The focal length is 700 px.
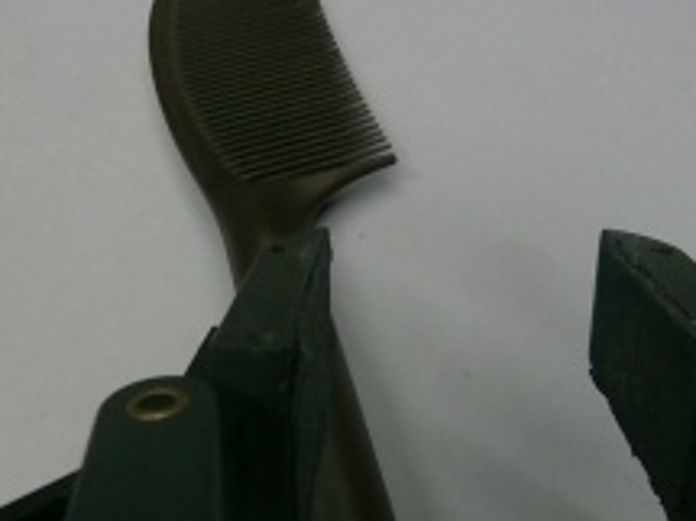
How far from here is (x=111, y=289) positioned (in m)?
0.174

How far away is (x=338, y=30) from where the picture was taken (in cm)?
20.3

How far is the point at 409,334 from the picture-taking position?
0.509 feet

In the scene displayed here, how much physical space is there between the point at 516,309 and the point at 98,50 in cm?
14.7

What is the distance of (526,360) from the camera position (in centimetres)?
14.8

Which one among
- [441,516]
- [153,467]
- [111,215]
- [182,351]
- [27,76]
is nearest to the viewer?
[153,467]

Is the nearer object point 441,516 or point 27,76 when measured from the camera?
point 441,516

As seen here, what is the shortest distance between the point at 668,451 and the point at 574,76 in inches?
5.00

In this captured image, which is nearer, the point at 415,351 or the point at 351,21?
the point at 415,351

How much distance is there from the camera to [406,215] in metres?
0.170

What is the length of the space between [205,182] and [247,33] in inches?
2.09

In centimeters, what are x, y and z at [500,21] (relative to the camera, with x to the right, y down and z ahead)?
(4.3, -6.8, 19.5)

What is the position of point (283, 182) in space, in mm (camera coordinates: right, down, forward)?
(-15, -19, 174)

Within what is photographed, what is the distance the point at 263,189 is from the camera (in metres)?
0.174

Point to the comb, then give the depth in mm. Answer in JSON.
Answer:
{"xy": [260, 82], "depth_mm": 194}

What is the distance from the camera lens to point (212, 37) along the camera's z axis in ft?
0.670

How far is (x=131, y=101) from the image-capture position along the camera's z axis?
203 mm

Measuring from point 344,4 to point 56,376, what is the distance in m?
0.128
